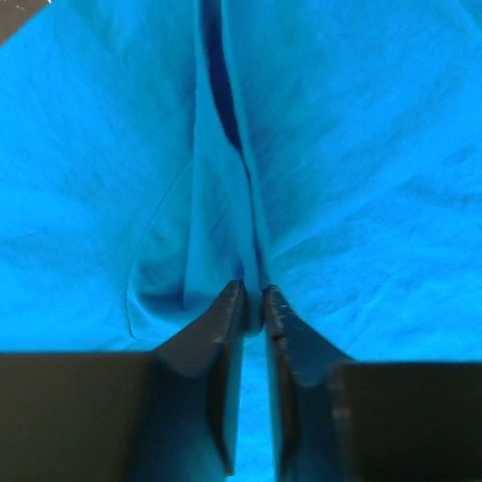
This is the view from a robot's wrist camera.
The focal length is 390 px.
(1) Fingertips: closer than 3 cm to the blue cloth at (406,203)?
(A) No (B) Yes
Solution: (A)
